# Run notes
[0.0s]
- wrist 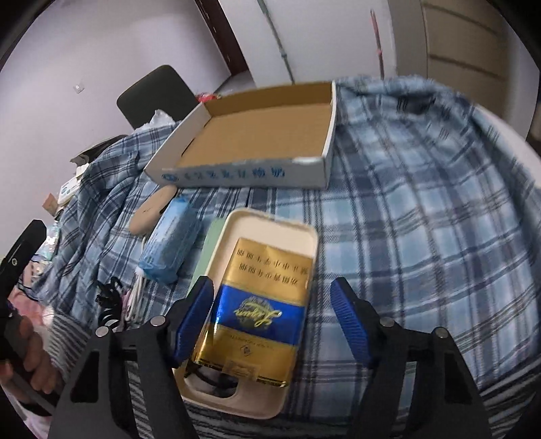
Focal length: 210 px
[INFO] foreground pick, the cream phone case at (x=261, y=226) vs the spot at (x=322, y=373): spot at (x=322, y=373)
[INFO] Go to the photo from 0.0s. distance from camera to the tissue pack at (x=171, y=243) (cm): 16
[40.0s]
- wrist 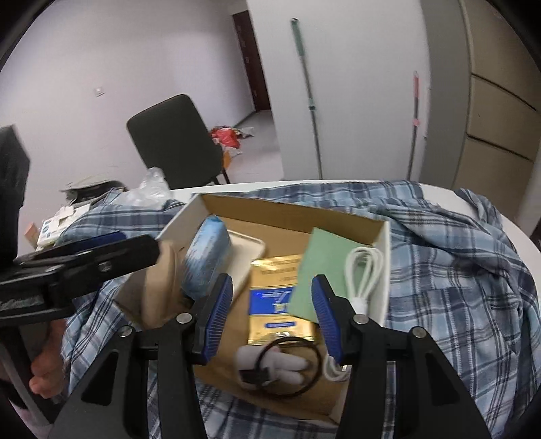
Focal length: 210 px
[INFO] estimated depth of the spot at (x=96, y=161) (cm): 114
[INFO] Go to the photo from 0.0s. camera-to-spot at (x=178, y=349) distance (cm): 6
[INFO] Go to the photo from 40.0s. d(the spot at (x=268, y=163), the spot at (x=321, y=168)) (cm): 82
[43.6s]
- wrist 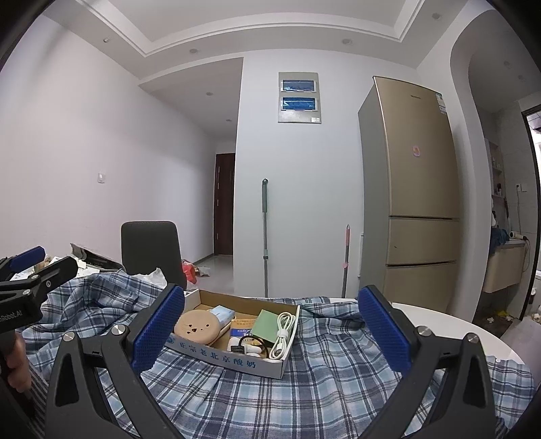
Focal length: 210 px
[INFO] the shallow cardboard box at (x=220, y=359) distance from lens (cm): 25
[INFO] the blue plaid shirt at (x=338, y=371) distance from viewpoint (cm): 24
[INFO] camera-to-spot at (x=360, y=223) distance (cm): 138
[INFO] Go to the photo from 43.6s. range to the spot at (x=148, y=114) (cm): 192
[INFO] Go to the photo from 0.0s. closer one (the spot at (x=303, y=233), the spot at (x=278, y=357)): spot at (x=278, y=357)
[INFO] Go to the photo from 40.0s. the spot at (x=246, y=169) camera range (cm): 199
